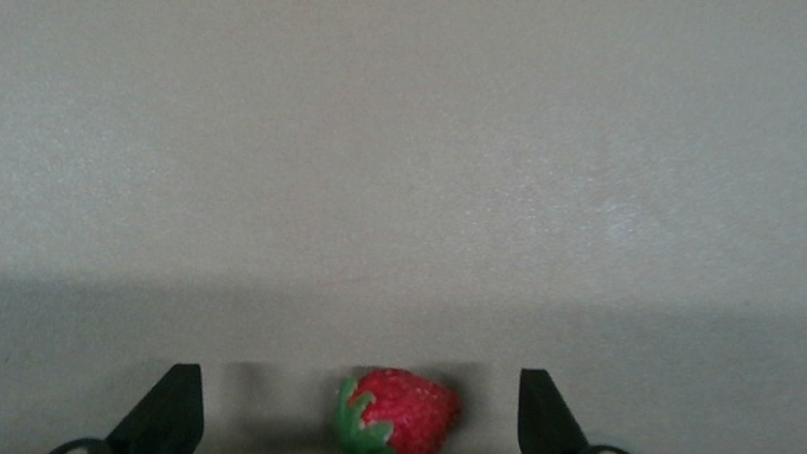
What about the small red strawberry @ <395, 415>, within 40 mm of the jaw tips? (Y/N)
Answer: Y
